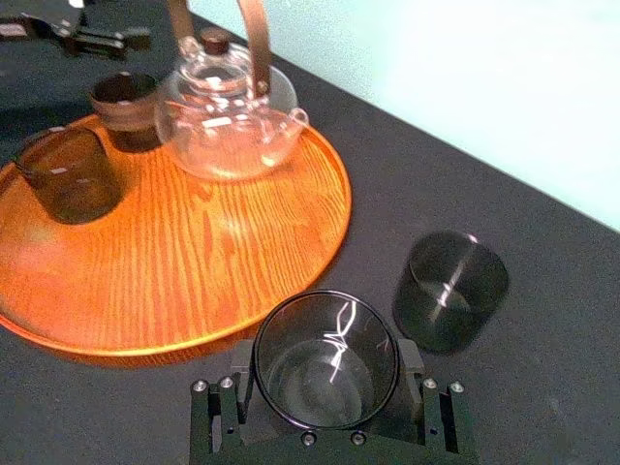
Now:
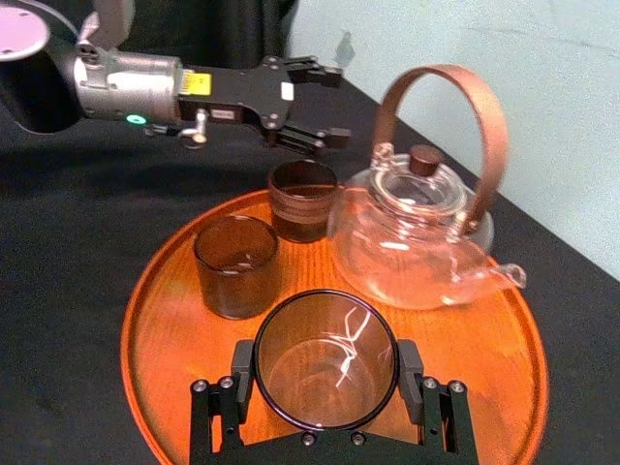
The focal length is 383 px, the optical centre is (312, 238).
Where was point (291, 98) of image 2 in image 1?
[80, 5]
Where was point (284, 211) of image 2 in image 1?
[112, 122]
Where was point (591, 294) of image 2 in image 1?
[395, 140]
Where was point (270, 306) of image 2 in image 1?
[117, 206]
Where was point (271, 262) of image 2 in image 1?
[98, 159]
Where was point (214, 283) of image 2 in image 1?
[46, 189]
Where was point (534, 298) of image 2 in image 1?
[350, 152]
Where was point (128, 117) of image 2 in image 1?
out of view
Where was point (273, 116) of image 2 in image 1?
[64, 23]
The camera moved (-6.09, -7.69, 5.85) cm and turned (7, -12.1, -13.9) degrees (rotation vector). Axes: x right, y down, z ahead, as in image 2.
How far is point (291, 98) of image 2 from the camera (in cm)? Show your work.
Same point in image 1: (80, 5)
Lens distortion: small
Without the rotation = (80, 5) rotated by (-7, 12.1, 13.9) degrees = (236, 48)
Parallax in x = 236 - 291 = -55 px
Pixels from centre = 236 - 312 = -76 px
Depth = (focal length · move right - pixels from centre · move ahead) / parallax = (383 · (-6.09) - (-76) · 5.85) / (-55) = (-2332.47 - (-444.6)) / (-55) = -1887.87 / (-55) = 34.3 cm
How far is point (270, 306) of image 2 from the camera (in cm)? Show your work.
Same point in image 1: (117, 206)
Lens distortion: small
Without the rotation = (117, 206) rotated by (-7, 12.1, 13.9) degrees = (217, 220)
Parallax in y = 220 - 306 = -86 px
Pixels from centre = 220 - 238 = -18 px
Depth = (focal length · move down - pixels from centre · move ahead) / parallax = (383 · (-7.69) - (-18) · 5.85) / (-86) = (-2945.27 - (-105.3)) / (-86) = -2839.97 / (-86) = 33.0 cm
